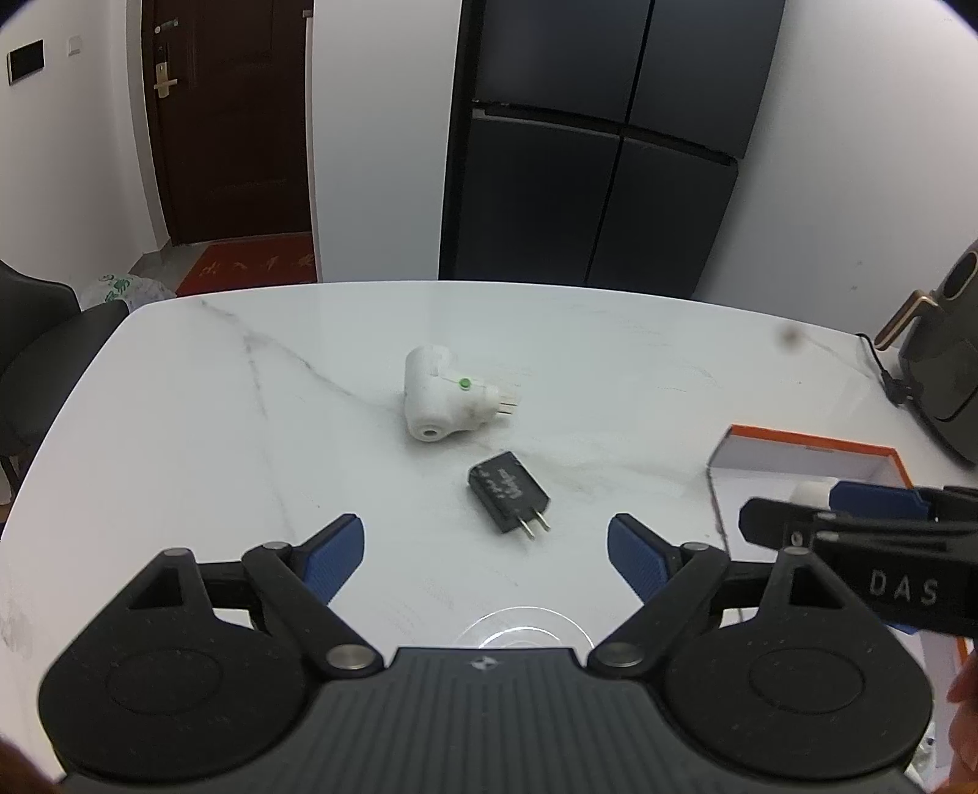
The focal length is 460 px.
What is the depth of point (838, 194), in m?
0.789
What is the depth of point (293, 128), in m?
1.531
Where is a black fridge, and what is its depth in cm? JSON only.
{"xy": [602, 122], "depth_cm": 99.8}
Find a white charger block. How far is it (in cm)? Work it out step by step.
Location: (446, 400)
Opposite edges: (440, 346), (466, 429)
Span in pixels = sqrt((466 - 440)^2 + (429 - 346)^2) = 87 px
Actual span: about 6.2 cm
Depth = focal length * actual span / span in pixels = 460 * 6.2 / 87 = 32.8 cm
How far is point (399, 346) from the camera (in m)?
0.402
